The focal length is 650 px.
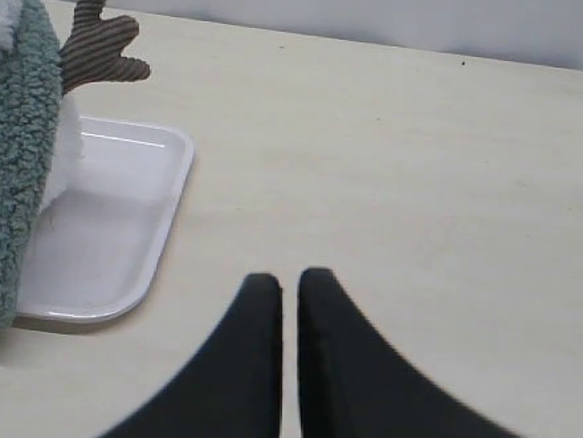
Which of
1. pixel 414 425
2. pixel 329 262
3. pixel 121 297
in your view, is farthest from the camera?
pixel 329 262

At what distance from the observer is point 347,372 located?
82 millimetres

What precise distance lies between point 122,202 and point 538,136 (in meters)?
0.36

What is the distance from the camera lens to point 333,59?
64.5 cm

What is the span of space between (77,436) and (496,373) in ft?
0.70

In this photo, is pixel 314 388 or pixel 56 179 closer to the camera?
pixel 314 388

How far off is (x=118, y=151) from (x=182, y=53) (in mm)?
181

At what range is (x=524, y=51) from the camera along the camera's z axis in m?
0.69

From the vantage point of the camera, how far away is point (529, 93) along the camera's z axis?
636mm

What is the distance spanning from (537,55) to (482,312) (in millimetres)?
405

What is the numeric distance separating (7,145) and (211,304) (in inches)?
5.41

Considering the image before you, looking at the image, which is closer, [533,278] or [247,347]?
[247,347]

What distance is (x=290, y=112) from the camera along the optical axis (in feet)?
1.80

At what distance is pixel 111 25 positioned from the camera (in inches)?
13.54

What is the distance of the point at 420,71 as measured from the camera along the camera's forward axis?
0.65 m

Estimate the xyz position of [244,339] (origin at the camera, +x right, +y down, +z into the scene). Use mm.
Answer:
(-7, 16, 91)

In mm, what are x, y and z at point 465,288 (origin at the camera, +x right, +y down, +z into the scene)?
(105, 42, 407)

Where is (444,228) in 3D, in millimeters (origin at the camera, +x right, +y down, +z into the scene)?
(104, 6, 450)

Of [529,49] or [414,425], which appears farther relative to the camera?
[529,49]

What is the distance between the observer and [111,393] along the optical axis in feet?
1.03

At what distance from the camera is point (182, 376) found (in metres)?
0.08

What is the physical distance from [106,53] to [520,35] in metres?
0.49

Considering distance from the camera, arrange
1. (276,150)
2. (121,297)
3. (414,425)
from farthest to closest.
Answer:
(276,150), (121,297), (414,425)
